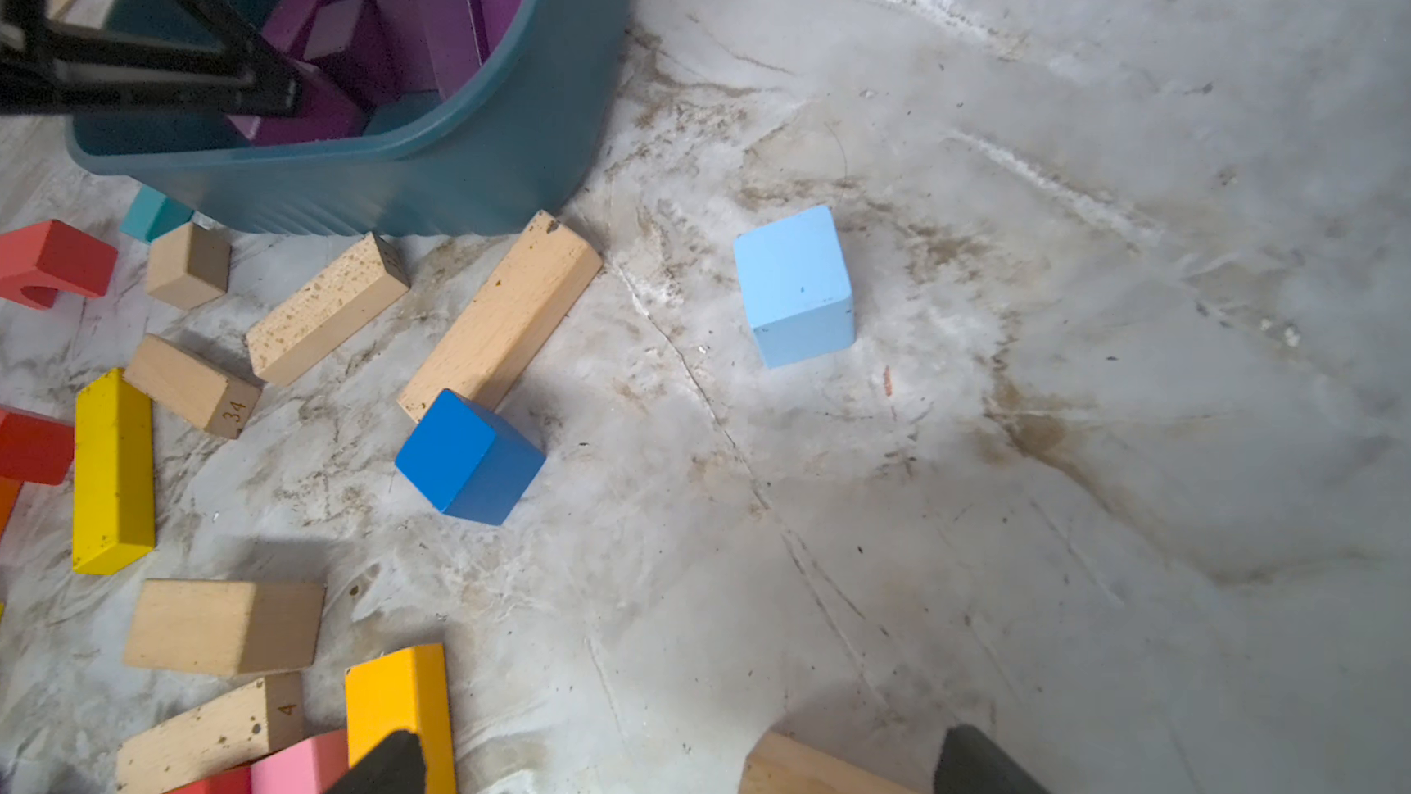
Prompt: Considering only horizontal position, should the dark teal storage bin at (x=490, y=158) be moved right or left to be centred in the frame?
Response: right

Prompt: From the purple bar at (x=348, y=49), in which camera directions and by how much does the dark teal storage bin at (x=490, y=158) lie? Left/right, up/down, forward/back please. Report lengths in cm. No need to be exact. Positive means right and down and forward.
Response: +9, +8, -6

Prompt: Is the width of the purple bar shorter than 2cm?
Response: No

